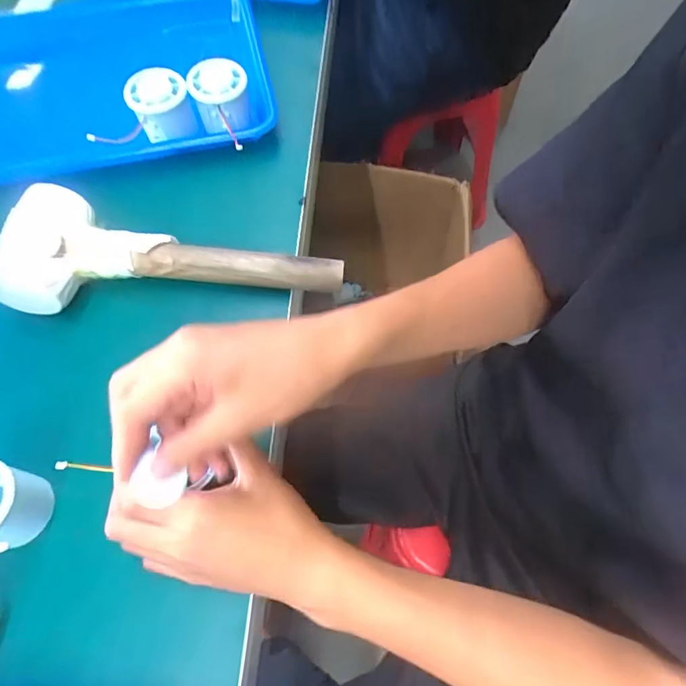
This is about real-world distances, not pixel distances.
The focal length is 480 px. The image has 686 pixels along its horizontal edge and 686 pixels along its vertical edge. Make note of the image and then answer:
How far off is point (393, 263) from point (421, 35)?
1.605 feet

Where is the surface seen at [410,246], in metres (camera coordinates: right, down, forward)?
(0.167, -0.236, 1.153)

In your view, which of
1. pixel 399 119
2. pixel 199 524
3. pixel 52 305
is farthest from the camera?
pixel 399 119

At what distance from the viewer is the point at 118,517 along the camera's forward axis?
0.306 m

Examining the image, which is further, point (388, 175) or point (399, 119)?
point (399, 119)

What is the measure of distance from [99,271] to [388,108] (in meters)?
0.883

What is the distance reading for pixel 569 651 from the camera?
29.1 cm

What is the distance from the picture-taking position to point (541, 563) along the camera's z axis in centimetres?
42.5

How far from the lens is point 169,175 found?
0.572 meters

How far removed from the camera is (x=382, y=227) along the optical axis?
109.2 cm

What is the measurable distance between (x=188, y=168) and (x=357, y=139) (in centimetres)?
74.0

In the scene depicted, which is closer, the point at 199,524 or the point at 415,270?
the point at 199,524

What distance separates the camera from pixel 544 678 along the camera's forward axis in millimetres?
279

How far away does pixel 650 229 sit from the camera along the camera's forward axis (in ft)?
0.749

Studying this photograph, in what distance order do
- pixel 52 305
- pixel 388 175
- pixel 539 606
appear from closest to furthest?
pixel 539 606 < pixel 52 305 < pixel 388 175

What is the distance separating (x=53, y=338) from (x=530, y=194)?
0.408m

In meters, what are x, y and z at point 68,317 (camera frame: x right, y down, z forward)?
(-0.236, -0.022, 0.426)

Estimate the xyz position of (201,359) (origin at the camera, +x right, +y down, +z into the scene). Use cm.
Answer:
(-7.4, 0.9, 25.7)

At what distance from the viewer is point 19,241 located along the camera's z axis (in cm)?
39.4

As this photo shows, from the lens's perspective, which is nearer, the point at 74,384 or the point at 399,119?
the point at 74,384

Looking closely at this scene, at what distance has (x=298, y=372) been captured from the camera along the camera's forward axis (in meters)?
0.269

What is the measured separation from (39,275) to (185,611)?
0.287 m

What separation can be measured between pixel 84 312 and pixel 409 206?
762 millimetres
